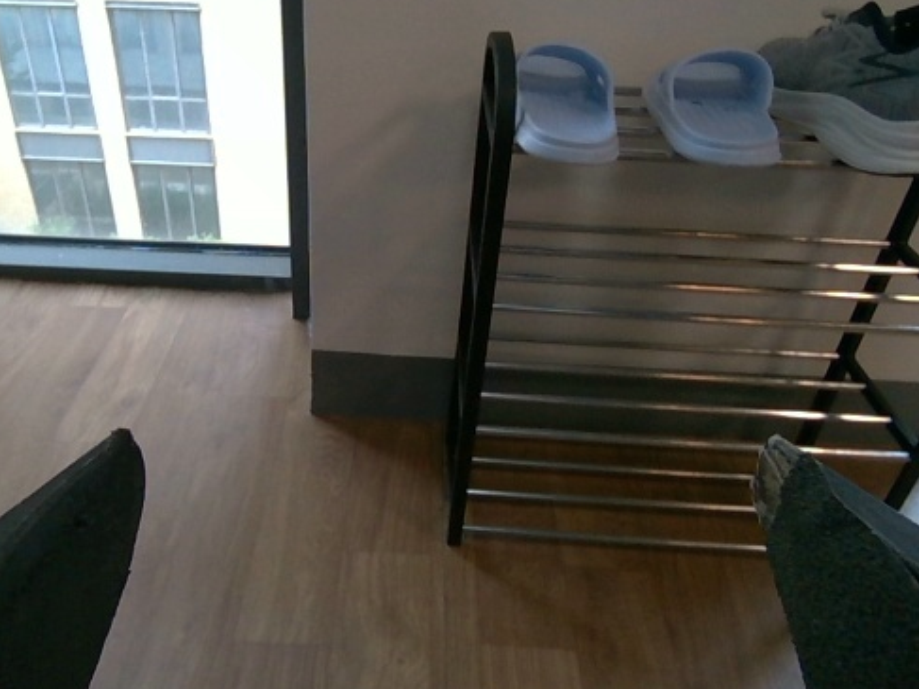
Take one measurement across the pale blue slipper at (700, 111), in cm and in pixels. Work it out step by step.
Physical size ~ 9.6 cm
Edge pixels: (654, 116), (768, 104)
Apparent size = sqrt((768 - 654)**2 + (116 - 104)**2) = 115 px
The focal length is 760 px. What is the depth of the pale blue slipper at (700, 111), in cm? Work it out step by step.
Depth = focal length * physical size / apparent size = 760 * 9.6 / 115 = 63.4 cm
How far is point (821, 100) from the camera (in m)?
0.625
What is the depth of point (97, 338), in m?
1.188
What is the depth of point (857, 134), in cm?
60.0
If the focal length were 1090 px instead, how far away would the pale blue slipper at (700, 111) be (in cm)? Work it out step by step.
Depth = focal length * physical size / apparent size = 1090 * 9.6 / 115 = 91.0 cm
